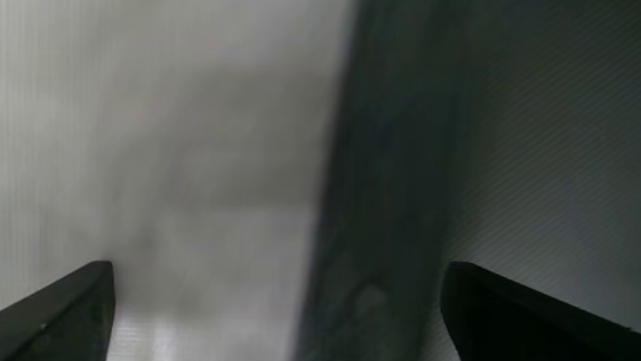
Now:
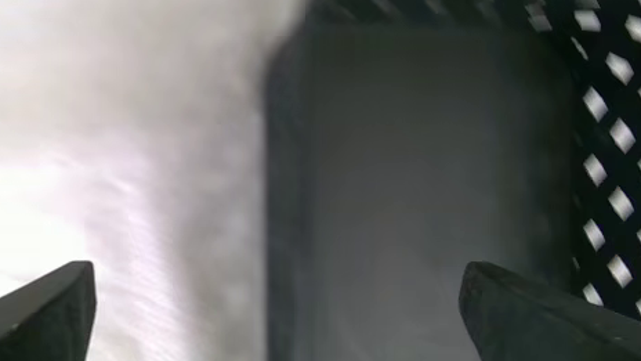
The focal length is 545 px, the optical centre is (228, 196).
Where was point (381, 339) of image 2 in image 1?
out of view
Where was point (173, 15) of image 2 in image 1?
out of view
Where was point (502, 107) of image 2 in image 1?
out of view
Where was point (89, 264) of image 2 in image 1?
on the gripper
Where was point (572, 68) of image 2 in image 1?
out of view
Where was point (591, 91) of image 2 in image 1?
out of view
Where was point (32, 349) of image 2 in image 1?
on the gripper
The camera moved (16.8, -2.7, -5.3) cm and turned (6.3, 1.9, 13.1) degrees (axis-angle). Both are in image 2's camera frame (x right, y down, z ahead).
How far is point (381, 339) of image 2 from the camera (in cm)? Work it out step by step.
Same point in image 1: out of view, so can't triangulate
Depth ≈ 21.0 cm
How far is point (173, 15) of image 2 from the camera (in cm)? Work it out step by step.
Same point in image 1: out of view, so can't triangulate
Depth ≈ 19.0 cm
